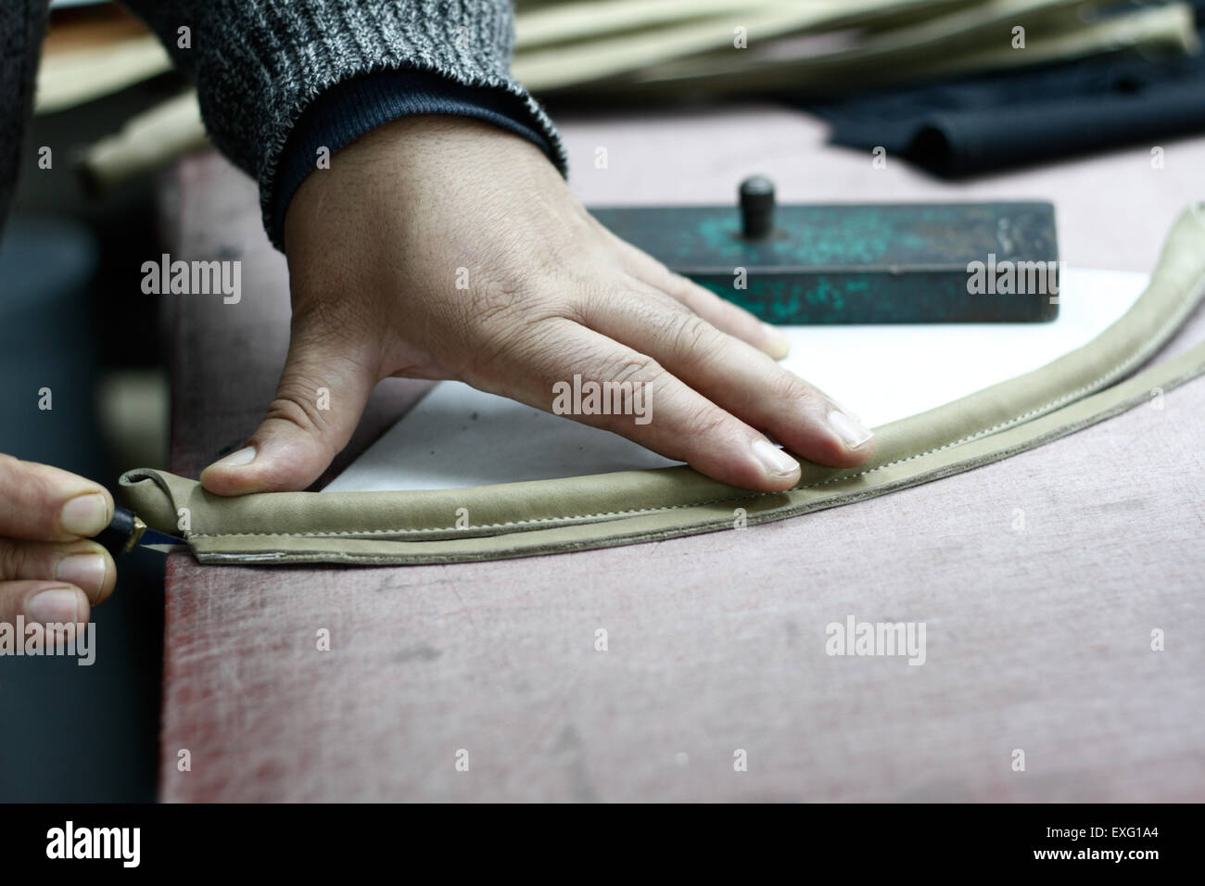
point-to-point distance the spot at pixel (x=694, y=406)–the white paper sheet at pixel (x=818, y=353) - 8.4 cm
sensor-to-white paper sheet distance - 50.6 cm
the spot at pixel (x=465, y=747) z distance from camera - 36.9 cm
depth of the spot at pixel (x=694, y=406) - 43.6 cm
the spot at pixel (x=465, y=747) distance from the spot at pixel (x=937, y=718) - 10.7 cm
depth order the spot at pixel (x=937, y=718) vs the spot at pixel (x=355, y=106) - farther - the spot at pixel (x=355, y=106)
